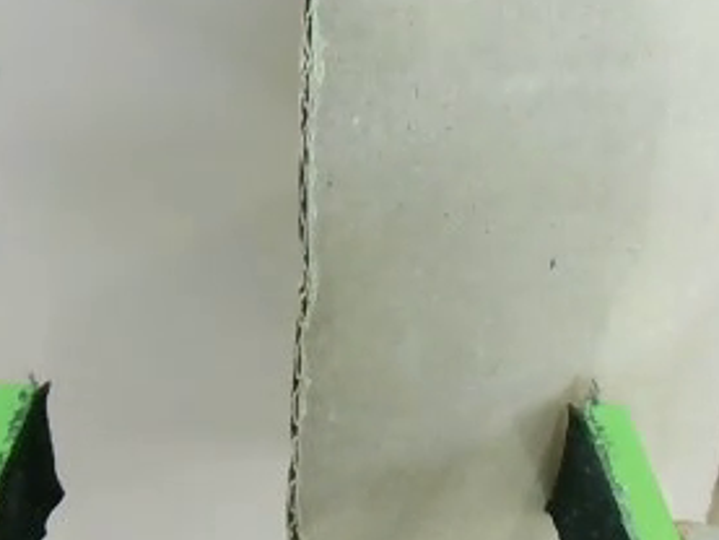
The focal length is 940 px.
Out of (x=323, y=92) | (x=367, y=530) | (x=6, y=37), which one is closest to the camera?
(x=323, y=92)

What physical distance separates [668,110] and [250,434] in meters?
0.211

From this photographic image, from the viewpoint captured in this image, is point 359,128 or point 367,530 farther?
point 367,530

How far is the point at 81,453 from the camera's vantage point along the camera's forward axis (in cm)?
31.8

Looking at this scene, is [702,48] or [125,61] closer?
[702,48]

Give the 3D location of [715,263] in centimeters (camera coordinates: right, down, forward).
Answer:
(6.2, 0.0, 15.6)

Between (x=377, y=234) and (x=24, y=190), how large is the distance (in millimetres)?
195

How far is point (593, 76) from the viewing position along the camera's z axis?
133mm

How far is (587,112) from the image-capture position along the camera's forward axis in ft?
0.441

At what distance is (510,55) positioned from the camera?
12.6 centimetres

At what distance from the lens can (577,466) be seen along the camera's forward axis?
14.0 cm

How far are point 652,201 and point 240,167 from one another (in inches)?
6.49

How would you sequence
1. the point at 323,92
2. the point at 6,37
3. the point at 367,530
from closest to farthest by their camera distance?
the point at 323,92 → the point at 367,530 → the point at 6,37

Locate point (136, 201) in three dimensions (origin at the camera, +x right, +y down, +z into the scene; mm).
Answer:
(-70, -21, 288)

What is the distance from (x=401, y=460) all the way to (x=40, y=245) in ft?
0.628

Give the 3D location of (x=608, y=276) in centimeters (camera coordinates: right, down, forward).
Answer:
(3.9, 0.1, 14.5)

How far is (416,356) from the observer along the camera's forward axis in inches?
5.29

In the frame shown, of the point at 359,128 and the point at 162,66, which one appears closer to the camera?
the point at 359,128

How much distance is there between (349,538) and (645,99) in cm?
8.1

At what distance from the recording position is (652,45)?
5.39 inches

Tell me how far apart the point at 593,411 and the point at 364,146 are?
5.6cm

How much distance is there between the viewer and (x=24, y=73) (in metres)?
0.274

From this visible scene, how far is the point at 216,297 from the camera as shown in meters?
0.300
